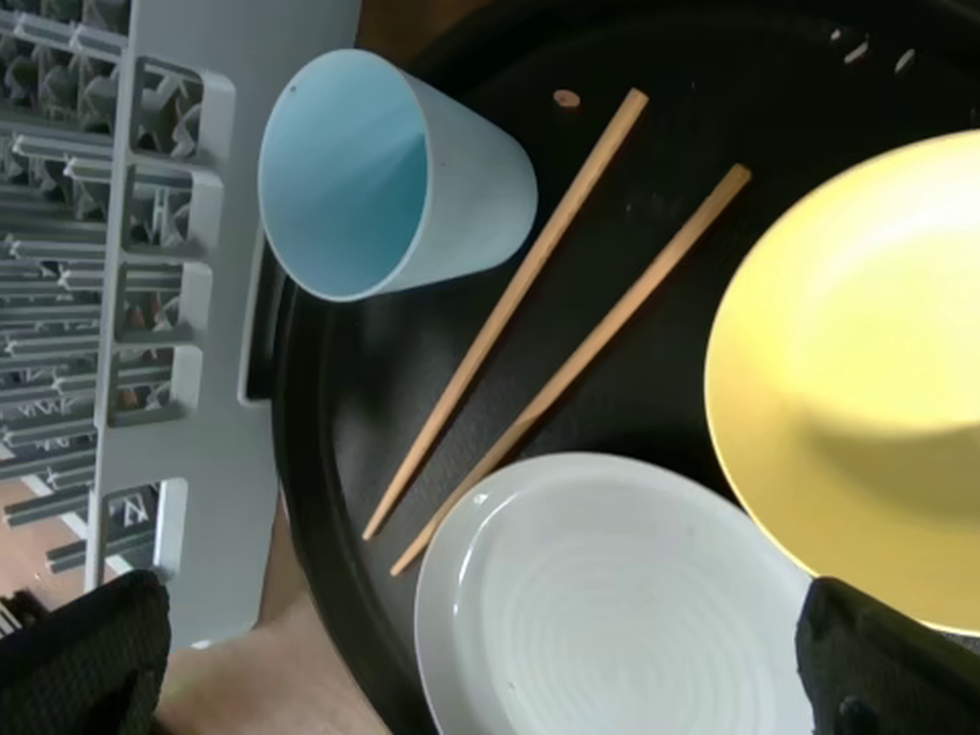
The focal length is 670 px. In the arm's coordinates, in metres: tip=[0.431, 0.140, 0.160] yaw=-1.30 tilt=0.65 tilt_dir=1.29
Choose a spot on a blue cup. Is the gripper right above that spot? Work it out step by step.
Blue cup: at (397, 180)
Going straight down, the gripper lands at: (702, 452)
Gap right in the picture ≈ -0.127 m
Gap up in the picture ≈ 0.090 m
Picture right, in the arm's axes = (cos(yaw), sin(yaw)) = (cos(-1.30), sin(-1.30)) = (0.267, -0.964)
Picture up, in the arm's axes = (-sin(yaw), cos(yaw)) = (0.964, 0.267)
Move = gap right · picture right + gap up · picture up = -0.127 · (0.267, -0.964) + 0.090 · (0.964, 0.267) = (0.053, 0.146) m
New position = tip + move = (0.431, 0.140) + (0.053, 0.146) = (0.484, 0.286) m
Length of the move = √(0.053² + 0.146²) = 0.155 m
Lined up (within 0.02 m)? 0.155 ≥ 0.02, so no
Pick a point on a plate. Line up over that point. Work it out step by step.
Plate: at (611, 593)
Going straight down, the gripper lands at: (702, 452)
Gap right in the picture ≈ -0.046 m
Gap up in the picture ≈ -0.073 m
Picture right, in the arm's axes = (cos(yaw), sin(yaw)) = (cos(-1.30), sin(-1.30)) = (0.267, -0.964)
Picture up, in the arm's axes = (-sin(yaw), cos(yaw)) = (0.964, 0.267)
Move = gap right · picture right + gap up · picture up = -0.046 · (0.267, -0.964) + (-0.073) · (0.964, 0.267) = (-0.083, 0.025) m
New position = tip + move = (0.431, 0.140) + (-0.083, 0.025) = (0.348, 0.165) m
Length of the move = √((-0.083)² + 0.025²) = 0.087 m
Lined up to begin with (within 0.02 m)? 0.087 ≥ 0.02, so no
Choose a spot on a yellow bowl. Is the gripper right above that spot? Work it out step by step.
Yellow bowl: at (923, 366)
Going straight down, the gripper lands at: (702, 452)
Gap right in the picture ≈ 0.053 m
Gap up in the picture ≈ 0.025 m
Picture right, in the arm's axes = (cos(yaw), sin(yaw)) = (cos(-1.30), sin(-1.30)) = (0.267, -0.964)
Picture up, in the arm's axes = (-sin(yaw), cos(yaw)) = (0.964, 0.267)
Move = gap right · picture right + gap up · picture up = 0.053 · (0.267, -0.964) + 0.025 · (0.964, 0.267) = (0.038, -0.044) m
New position = tip + move = (0.431, 0.140) + (0.038, -0.044) = (0.469, 0.096) m
Length of the move = √(0.038² + (-0.044)²) = 0.058 m
Lined up (within 0.02 m)? 0.058 ≥ 0.02, so no
